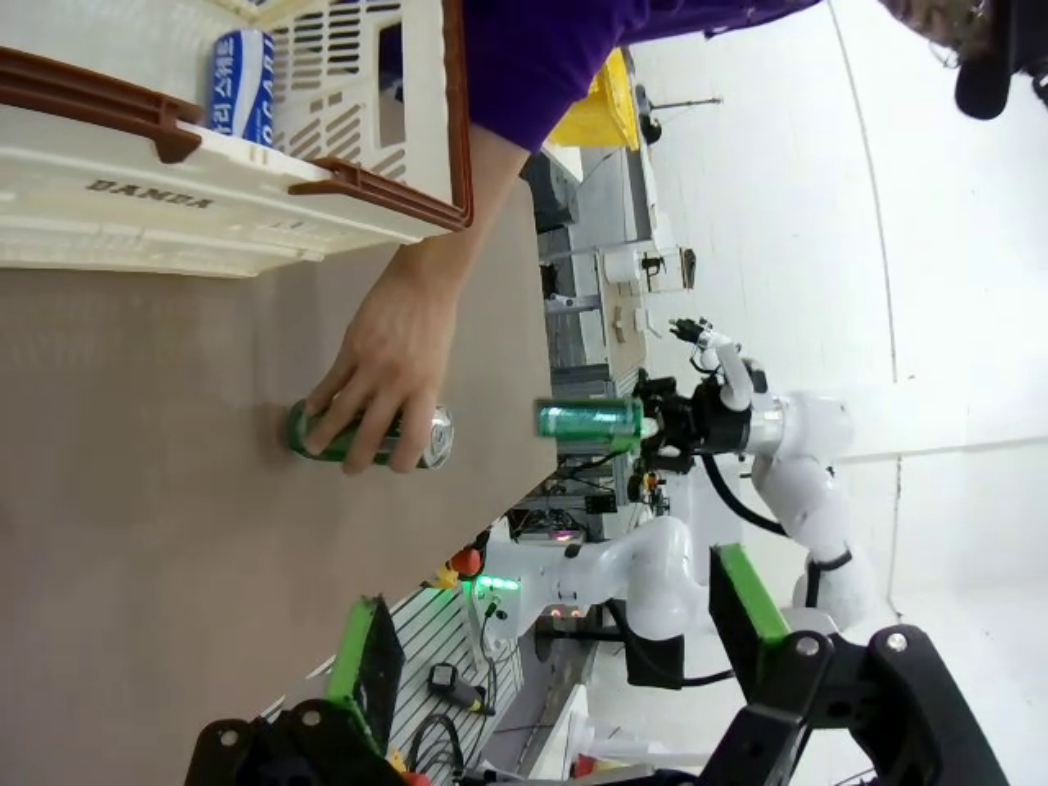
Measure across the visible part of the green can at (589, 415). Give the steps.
Physical size ≈ 5.1 cm
Endpoints: (589, 400), (589, 441)
Size in the image = 441 − 400 = 41 px
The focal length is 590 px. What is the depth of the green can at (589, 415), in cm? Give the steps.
Depth = focal length × physical size ÷ size in the image = 590 × 5.1 ÷ 41 = 73.4 cm
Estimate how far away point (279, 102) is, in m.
0.409
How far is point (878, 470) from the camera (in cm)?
432.6
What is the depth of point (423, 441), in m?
0.446
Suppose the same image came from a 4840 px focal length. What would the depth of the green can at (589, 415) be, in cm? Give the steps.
Depth = focal length × physical size ÷ size in the image = 4840 × 5.1 ÷ 41 = 602.0 cm
